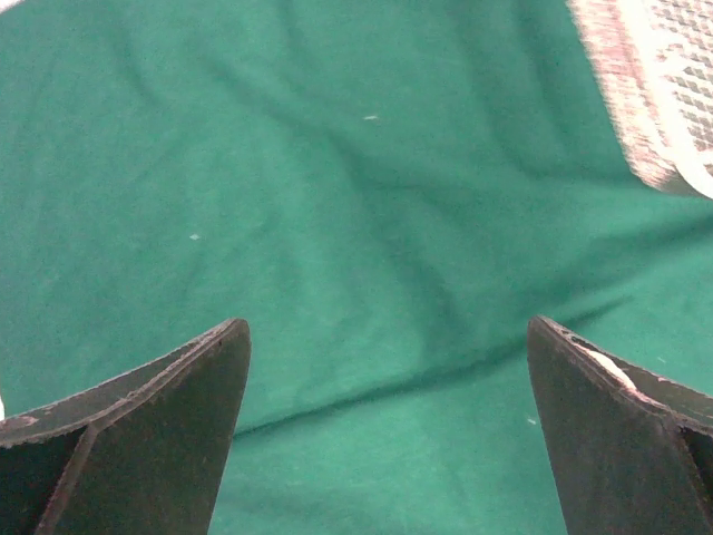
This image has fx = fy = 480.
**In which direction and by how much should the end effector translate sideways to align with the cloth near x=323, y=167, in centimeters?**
The side offset from the fingertips to the cloth near x=323, y=167 works out to 3.7 cm to the left.

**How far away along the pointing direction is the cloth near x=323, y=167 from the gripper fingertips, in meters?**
The forward offset of the cloth near x=323, y=167 from the gripper's fingertips along the tool axis is 0.145 m.

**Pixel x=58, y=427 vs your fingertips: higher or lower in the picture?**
In the picture, pixel x=58, y=427 appears lower than the fingertips.

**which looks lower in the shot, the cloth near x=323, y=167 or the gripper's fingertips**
The gripper's fingertips are lower in the shot.

